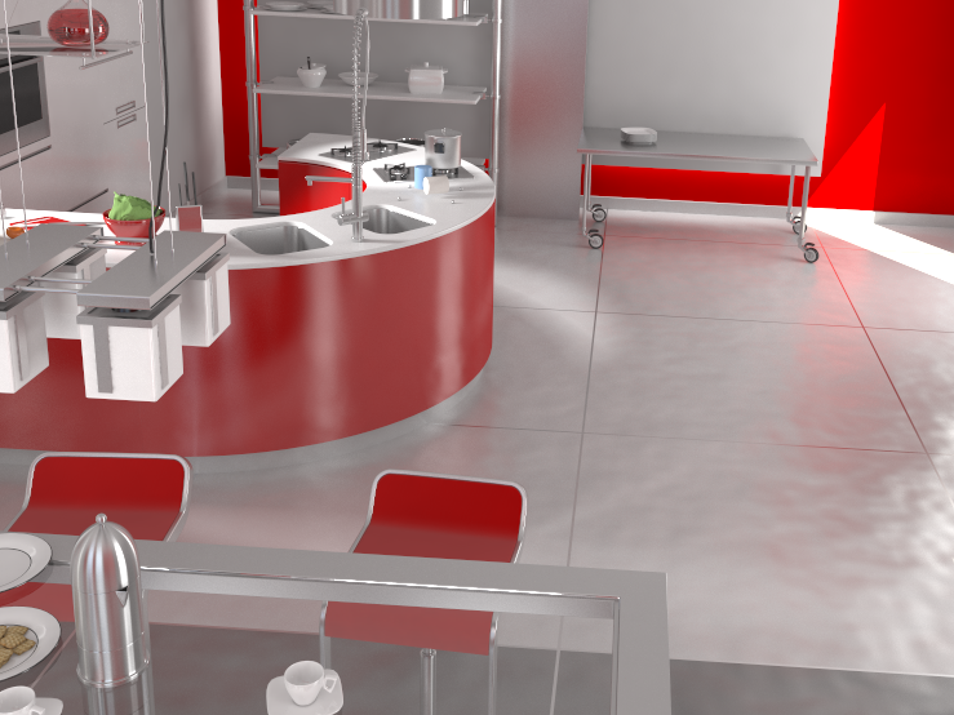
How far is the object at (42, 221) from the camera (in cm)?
462.1
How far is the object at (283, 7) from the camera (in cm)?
752.4
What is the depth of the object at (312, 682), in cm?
184.4
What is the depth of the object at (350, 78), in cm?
783.3
